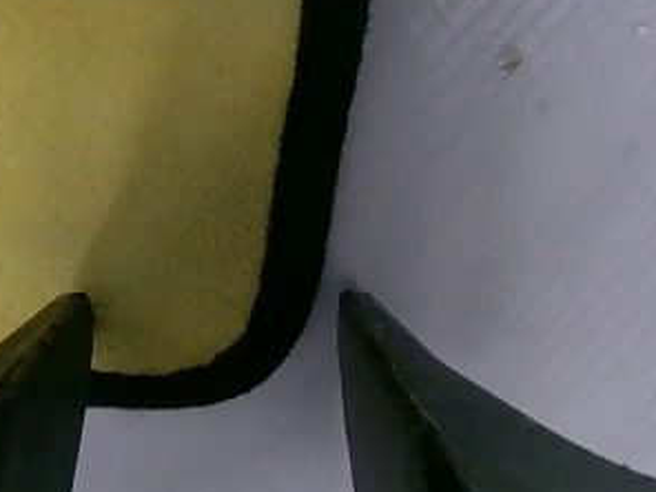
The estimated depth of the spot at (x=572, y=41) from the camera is 132 millimeters.
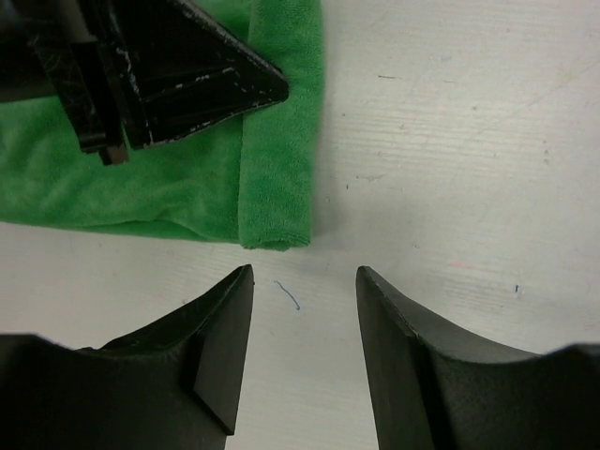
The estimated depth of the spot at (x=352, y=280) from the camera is 231 millimeters.
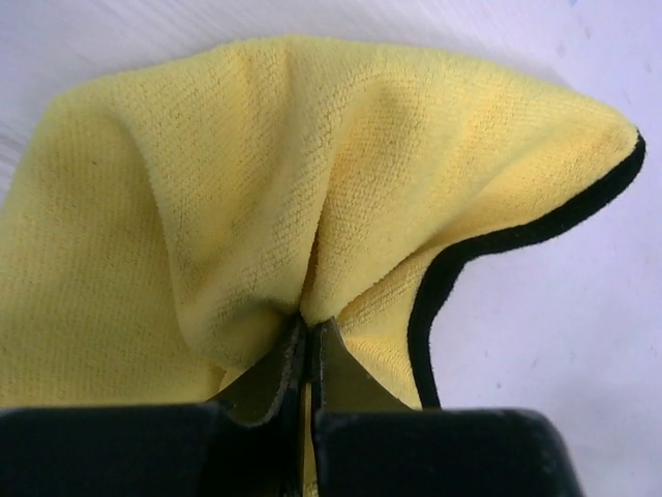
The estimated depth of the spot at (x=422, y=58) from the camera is 119 millimeters.
